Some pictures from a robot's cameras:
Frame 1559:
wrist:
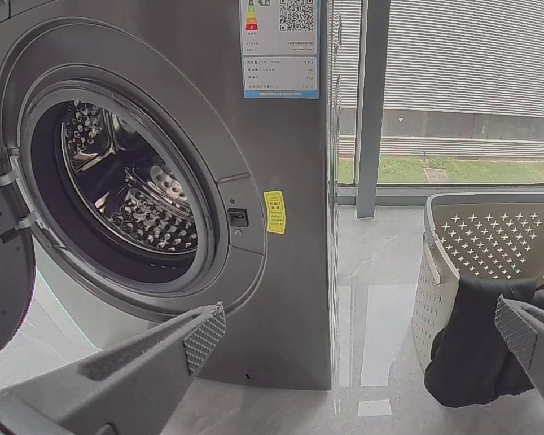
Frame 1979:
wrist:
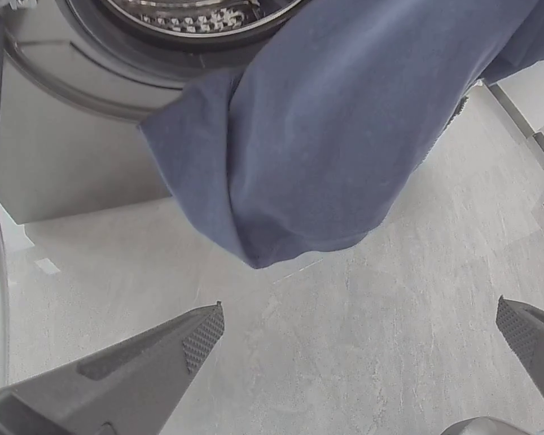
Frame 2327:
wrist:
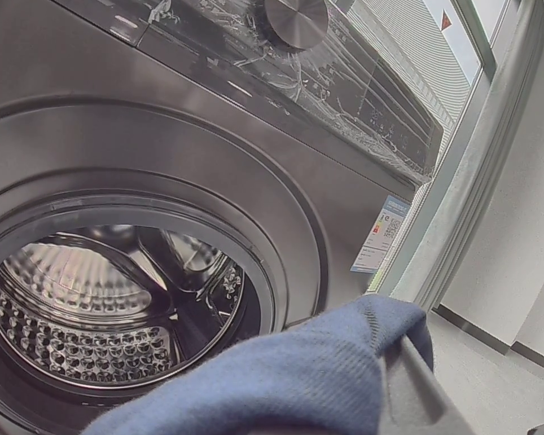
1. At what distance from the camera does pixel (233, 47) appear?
18.3 centimetres.
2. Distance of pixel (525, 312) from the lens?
164.2 centimetres.
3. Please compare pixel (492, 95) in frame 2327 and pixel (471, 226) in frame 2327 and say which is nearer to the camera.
Pixel (492, 95) in frame 2327.
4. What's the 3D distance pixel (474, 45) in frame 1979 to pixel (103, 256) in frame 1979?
57.1 centimetres.
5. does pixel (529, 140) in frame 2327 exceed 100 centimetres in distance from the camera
Yes.
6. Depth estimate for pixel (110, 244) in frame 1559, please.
51.4 centimetres.
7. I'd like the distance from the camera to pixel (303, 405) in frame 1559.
57.2 centimetres.
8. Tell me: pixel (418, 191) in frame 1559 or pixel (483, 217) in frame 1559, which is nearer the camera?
Pixel (483, 217) in frame 1559.
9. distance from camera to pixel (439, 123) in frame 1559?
90.7 centimetres.
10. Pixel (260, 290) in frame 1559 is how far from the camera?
39.7 centimetres.
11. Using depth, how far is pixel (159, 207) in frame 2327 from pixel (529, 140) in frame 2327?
262.5 centimetres.
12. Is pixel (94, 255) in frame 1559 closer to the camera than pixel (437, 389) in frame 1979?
Yes.
